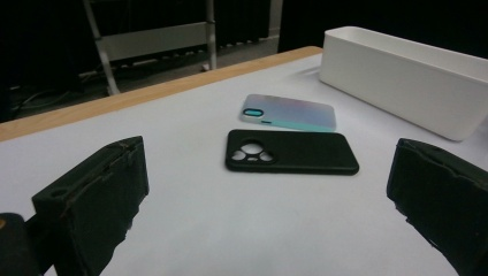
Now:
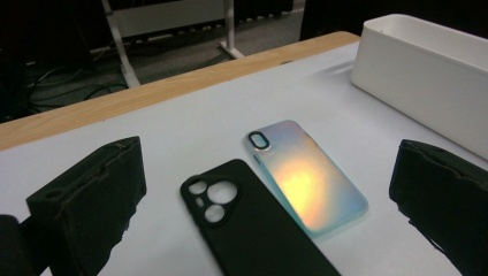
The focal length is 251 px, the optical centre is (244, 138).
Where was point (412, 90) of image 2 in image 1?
[365, 79]
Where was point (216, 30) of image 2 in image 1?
[199, 55]
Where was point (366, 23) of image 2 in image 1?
[327, 32]
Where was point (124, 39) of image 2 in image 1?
[112, 63]
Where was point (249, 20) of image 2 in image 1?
[229, 45]
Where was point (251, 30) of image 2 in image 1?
[231, 54]
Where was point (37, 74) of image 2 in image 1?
[21, 97]
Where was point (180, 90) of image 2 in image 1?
[178, 90]
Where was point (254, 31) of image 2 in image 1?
[235, 55]
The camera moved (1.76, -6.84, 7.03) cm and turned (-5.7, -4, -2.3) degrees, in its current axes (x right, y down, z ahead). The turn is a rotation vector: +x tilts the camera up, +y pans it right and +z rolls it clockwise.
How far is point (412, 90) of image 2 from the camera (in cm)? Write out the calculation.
Match in image 1: (365, 79)
Lens distortion: small
Without the rotation = (365, 79) rotated by (5.7, 4, 2.3) degrees = (394, 55)
Shift in y = 55 − 90 = -35 px
Pixels from centre = 55 − 138 = -83 px
Depth = (focal length × move down − pixels from centre × move ahead) ÷ shift = (251 × (-6.84) − (-83) × 7.03) ÷ (-35) = (-1716.84 − (-583.49)) ÷ (-35) = -1133.35 ÷ (-35) = 32.4 cm
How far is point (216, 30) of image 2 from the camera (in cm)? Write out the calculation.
Match in image 1: (199, 55)
Lens distortion: small
Without the rotation = (199, 55) rotated by (5.7, 4, 2.3) degrees = (219, 26)
Shift in y = 26 − 30 = -4 px, too small to triangulate
Estimated depth ≈ 221.6 cm
